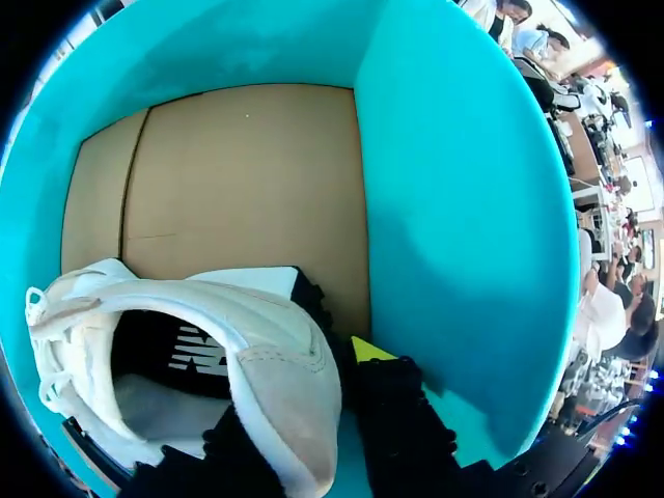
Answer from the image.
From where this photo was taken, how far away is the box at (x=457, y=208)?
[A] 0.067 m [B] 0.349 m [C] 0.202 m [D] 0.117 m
A
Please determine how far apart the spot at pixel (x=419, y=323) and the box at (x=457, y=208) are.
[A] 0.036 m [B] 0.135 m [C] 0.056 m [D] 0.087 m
C
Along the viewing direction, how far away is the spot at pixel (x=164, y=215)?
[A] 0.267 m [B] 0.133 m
B
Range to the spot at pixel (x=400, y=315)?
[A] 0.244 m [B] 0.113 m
B
